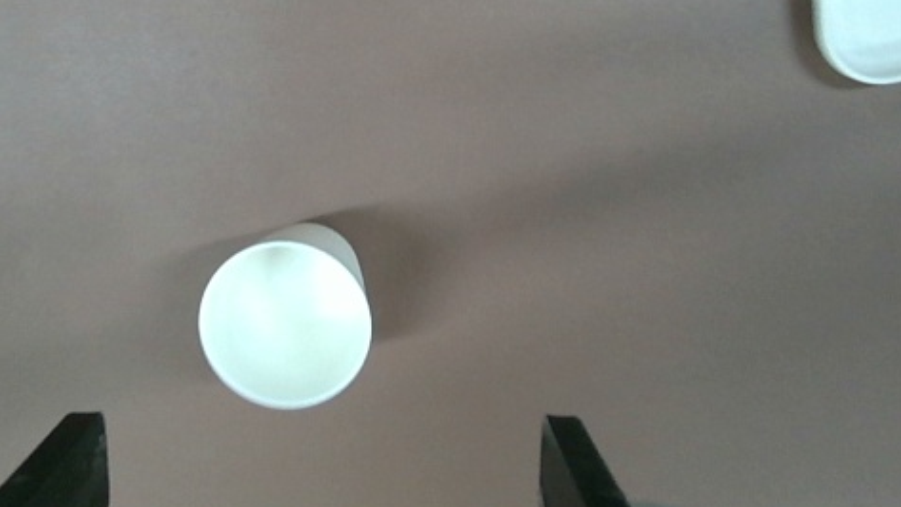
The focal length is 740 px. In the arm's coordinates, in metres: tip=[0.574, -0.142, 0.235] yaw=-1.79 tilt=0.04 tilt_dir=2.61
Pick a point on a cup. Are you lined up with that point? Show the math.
Cup: at (284, 344)
Spot straight below the gripper: (352, 265)
Error right in the picture ≈ -0.035 m
Error up in the picture ≈ -0.043 m
Picture right, in the arm's axes = (cos(yaw), sin(yaw)) = (cos(-1.79), sin(-1.79)) = (-0.217, -0.976)
Picture up, in the arm's axes = (-sin(yaw), cos(yaw)) = (0.976, -0.217)
Move = error right × picture right + error up × picture up = -0.035 × (-0.217, -0.976) + (-0.043) × (0.976, -0.217) = (-0.034, 0.043) m
Target = tip + move = (0.574, -0.142) + (-0.034, 0.043) = (0.540, -0.099) m
Length of the move = √((-0.034)² + 0.043²) = 0.055 m
Lined up (within 0.02 m)? 0.055 ≥ 0.02, so no
